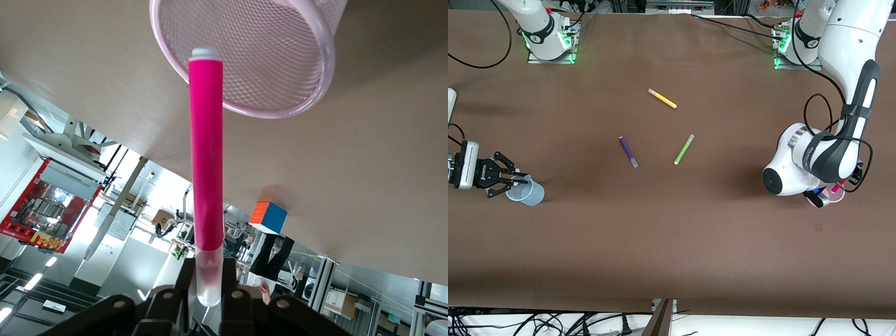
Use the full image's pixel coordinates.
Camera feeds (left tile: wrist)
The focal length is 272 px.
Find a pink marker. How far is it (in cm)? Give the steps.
Pixel: (206, 155)
Edge pixels: (191, 177), (221, 177)
Size in the image = 221 − 191 = 30 px
Real size ≈ 1.3 cm
Depth = focal length × real size ÷ size in the image = 272 × 1.3 ÷ 30 = 11.8 cm
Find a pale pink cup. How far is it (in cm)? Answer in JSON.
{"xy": [245, 56], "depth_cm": 17.1}
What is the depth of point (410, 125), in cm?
24.7
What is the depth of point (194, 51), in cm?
10.3
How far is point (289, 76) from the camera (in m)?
0.165
